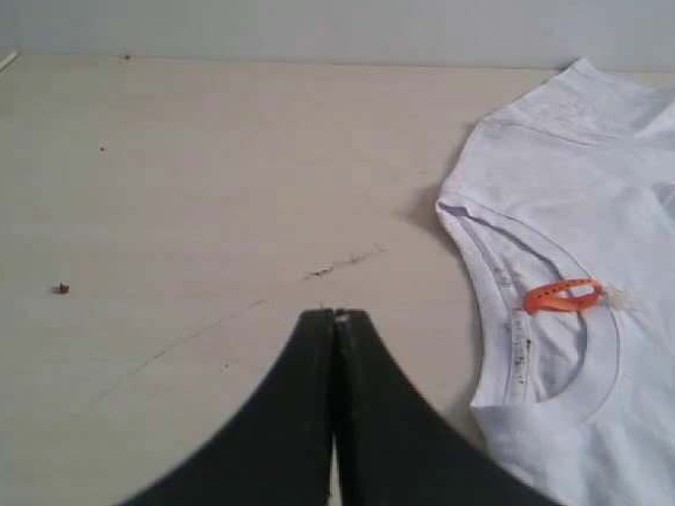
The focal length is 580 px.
**Question:** Relative to my gripper, is the white T-shirt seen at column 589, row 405 on the left or the right?
**Answer:** right

**Question:** How far do you have to raise or lower the gripper, in its own frame, to point straight at the white T-shirt?
**Answer:** 0.137 m down

**Question:** Forward distance along the gripper's axis, fingertips to the white T-shirt?
**Answer:** 0.147 m

